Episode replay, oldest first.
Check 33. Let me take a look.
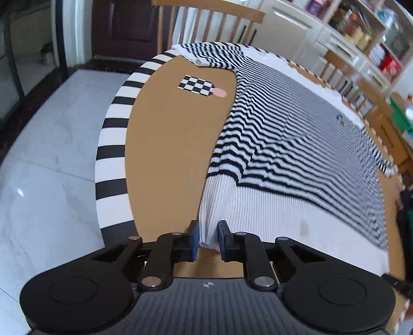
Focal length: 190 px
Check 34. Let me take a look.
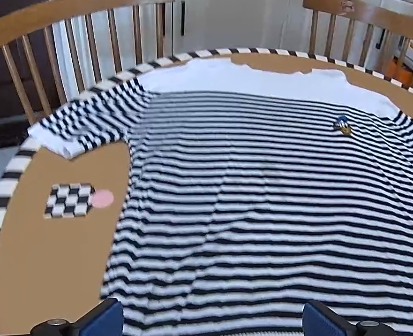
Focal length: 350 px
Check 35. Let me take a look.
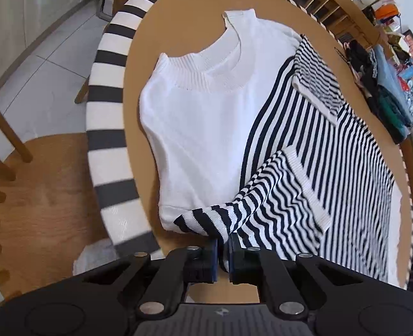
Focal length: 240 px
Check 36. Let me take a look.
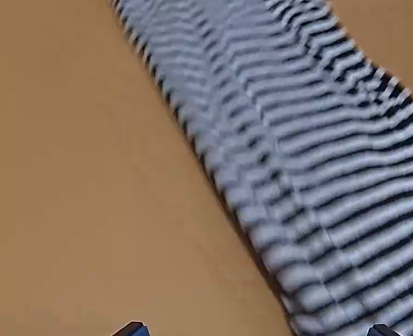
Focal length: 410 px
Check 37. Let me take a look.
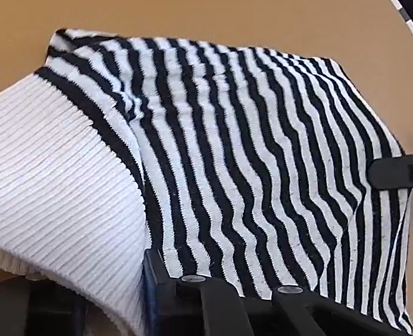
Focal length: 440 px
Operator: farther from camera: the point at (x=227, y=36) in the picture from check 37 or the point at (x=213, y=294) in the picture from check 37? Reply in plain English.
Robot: The point at (x=227, y=36) in the picture from check 37 is further.
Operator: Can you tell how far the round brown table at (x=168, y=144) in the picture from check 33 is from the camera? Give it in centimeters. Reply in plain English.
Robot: Close to 21.7 centimetres.
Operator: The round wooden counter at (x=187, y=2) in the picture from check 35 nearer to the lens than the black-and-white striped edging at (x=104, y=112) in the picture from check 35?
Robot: no
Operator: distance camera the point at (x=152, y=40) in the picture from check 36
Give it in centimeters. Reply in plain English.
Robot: Close to 28.3 centimetres.
